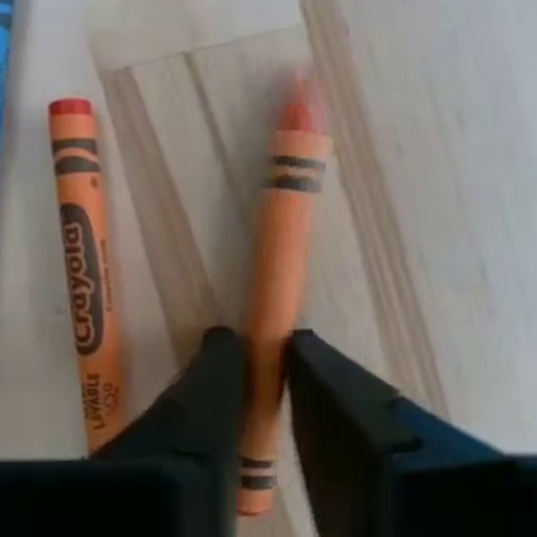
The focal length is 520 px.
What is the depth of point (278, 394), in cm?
10.1
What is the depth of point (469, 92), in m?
0.11
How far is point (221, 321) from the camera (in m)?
0.11
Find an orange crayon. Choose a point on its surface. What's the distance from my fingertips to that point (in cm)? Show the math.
Where the fingertips would meet: pixel (271, 350), depth ≈ 10.9 cm
Orange crayon: pixel (278, 216), depth ≈ 9.7 cm
Ahead = object depth − fingertip depth = 9.7 − 10.9 = -1.2 cm
Right of the fingertips ≈ 0.0 cm
Down from the fingertips ≈ -2.7 cm
Distance = √(ahead² + right² + down²) = √((-1.2)² + 0.0² + (-2.7)²) = 3.0 cm
